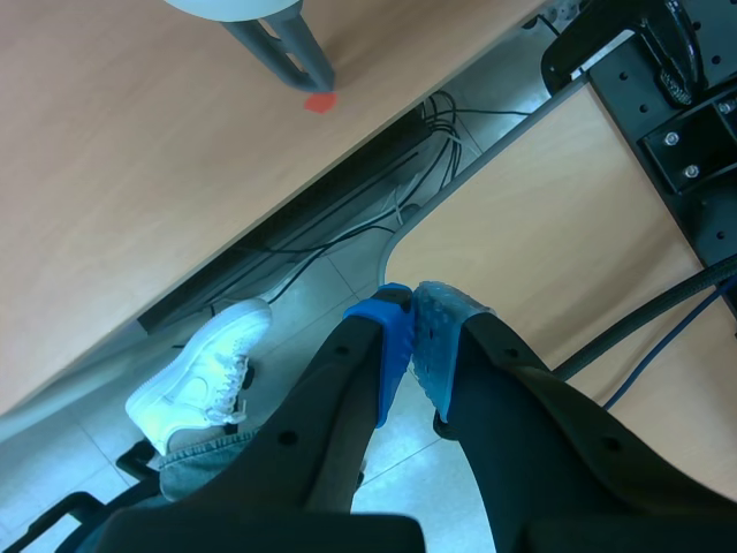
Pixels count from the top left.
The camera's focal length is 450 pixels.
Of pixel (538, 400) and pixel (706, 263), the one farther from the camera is pixel (706, 263).
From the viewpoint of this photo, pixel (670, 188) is 35.1 cm away.
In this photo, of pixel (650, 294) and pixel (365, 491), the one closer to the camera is pixel (650, 294).
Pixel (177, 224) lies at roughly 43.2 cm from the camera.
